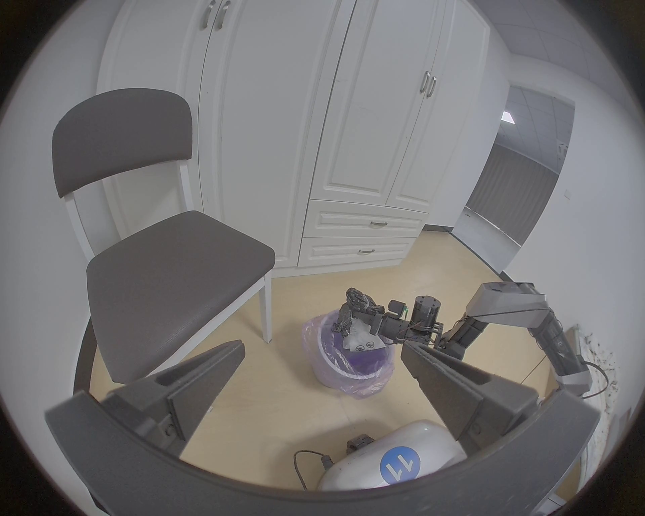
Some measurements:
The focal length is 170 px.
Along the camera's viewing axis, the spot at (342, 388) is 38.6 centimetres out.
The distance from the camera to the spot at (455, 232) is 231.4 centimetres.
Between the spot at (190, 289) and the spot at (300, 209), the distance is 52.1 centimetres.
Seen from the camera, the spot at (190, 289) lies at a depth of 25.8 centimetres.
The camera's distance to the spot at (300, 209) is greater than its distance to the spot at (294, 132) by 20.0 centimetres.
